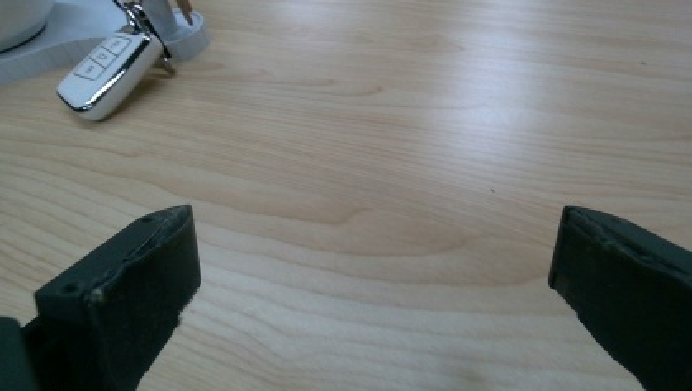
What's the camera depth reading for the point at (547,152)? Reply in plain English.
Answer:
The distance from the camera to the point at (547,152) is 7.4 in.
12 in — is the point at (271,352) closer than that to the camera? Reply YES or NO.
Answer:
YES
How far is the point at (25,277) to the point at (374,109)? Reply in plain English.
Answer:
The point at (25,277) and the point at (374,109) sit about 7.5 in from each other.
